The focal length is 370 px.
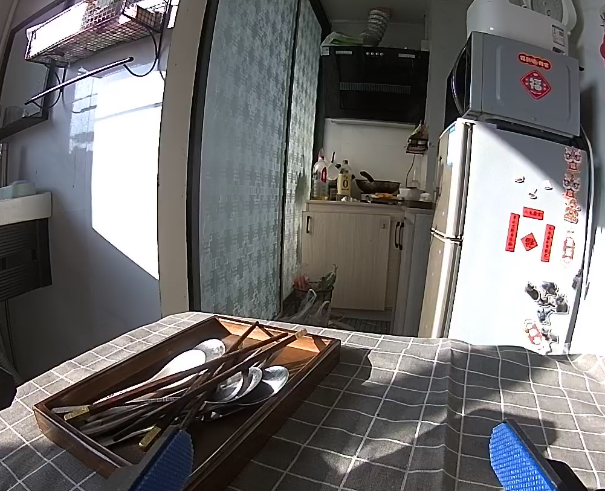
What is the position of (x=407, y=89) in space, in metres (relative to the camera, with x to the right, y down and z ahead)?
(0.690, -1.114, 2.359)

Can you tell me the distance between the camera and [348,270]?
7.298 ft

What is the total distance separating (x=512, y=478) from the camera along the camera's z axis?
71 mm

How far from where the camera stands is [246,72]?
1.260 m

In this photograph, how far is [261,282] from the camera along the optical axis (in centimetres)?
163.3

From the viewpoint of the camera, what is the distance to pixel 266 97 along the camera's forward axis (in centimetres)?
149.9

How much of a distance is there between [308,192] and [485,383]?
2169 millimetres

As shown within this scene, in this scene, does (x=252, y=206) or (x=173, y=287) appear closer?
(x=173, y=287)

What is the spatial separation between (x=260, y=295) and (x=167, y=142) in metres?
0.986

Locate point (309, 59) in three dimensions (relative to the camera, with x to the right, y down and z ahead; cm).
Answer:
(1.8, -118.7, 214.2)

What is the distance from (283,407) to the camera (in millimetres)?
278

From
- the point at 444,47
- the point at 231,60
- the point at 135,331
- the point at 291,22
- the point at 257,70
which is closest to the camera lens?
the point at 135,331

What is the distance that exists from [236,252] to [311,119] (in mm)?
1454

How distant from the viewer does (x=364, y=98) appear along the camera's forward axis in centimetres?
250.5

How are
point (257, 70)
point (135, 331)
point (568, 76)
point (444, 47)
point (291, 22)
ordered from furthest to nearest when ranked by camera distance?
point (444, 47)
point (291, 22)
point (257, 70)
point (568, 76)
point (135, 331)

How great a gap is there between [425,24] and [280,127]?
5.086 feet

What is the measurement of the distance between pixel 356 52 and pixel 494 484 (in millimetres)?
2551

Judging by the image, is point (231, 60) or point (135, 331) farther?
point (231, 60)

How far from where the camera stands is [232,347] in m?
0.399

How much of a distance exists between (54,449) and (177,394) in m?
0.122

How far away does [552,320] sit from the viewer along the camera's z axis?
81.1 cm

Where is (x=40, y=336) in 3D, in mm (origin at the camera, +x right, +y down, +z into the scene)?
(-829, 233, 924)

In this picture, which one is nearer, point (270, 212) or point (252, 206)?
point (252, 206)
